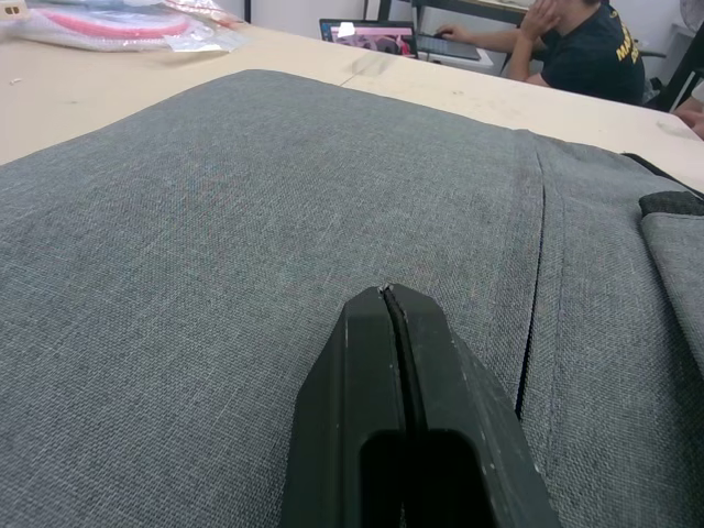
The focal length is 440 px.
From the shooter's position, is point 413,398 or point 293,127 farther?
point 293,127

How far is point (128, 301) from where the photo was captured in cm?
10.0

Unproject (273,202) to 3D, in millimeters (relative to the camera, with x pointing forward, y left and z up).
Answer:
(137, 24, 19)

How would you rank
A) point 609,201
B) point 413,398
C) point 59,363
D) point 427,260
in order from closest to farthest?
point 413,398
point 59,363
point 427,260
point 609,201

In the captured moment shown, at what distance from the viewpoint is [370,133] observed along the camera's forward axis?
0.192m

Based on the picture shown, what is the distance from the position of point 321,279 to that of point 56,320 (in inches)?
2.33

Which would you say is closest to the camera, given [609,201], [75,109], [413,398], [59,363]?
[413,398]

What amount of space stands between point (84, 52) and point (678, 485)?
1.533 ft

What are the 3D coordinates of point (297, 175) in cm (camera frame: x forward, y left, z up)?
(15.2, 1.8, 3.0)

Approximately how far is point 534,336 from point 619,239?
0.071 meters

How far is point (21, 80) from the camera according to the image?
305 millimetres

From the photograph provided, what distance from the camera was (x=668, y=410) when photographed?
89mm

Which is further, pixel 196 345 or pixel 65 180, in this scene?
pixel 65 180

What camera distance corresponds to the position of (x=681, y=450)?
0.083 m

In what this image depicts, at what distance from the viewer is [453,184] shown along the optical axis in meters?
0.162

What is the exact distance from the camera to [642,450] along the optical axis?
0.269 feet

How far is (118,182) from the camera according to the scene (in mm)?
136

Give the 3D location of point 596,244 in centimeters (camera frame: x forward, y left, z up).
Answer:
(14.1, -8.2, 0.6)

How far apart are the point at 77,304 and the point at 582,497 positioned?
109mm

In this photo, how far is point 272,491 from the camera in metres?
0.072

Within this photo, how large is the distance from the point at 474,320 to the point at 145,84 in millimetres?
335

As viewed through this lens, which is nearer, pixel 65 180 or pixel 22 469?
pixel 22 469
